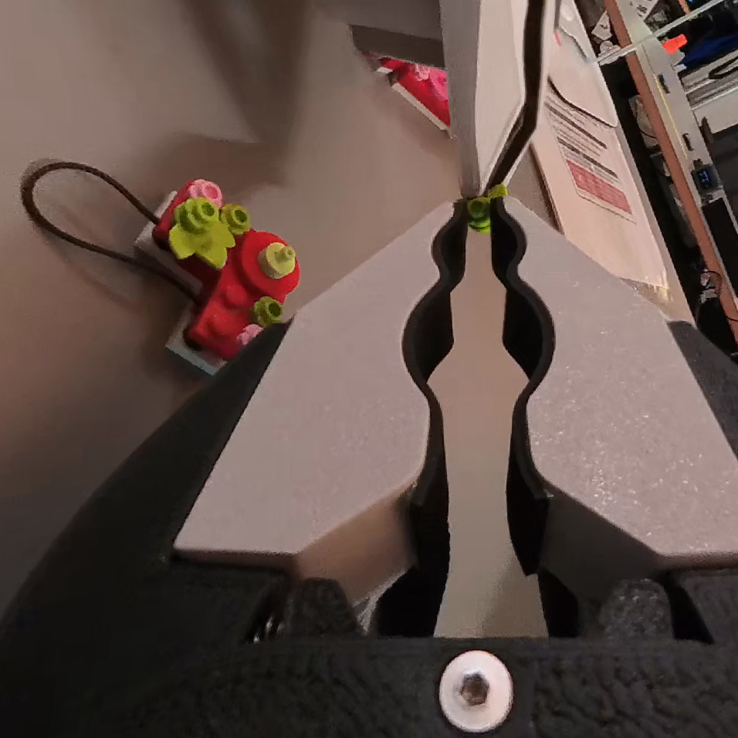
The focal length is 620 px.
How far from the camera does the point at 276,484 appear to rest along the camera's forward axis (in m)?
0.078

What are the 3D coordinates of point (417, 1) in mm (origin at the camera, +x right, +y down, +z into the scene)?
(13, -92, 141)

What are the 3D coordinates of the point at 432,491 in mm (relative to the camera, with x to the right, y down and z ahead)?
(9, 13, 76)

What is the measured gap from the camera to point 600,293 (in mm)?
96

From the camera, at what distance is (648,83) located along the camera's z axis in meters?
1.420

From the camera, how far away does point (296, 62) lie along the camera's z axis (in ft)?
0.639

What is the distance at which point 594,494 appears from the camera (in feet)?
0.229

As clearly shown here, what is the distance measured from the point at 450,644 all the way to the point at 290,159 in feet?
0.504

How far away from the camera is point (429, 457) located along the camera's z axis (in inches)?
3.05

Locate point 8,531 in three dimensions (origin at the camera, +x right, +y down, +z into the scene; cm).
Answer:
(-5.4, 2.3, 11.6)

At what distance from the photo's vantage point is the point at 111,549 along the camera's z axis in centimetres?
7.5

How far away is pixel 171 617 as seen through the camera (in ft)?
0.225

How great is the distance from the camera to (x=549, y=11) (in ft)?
0.506
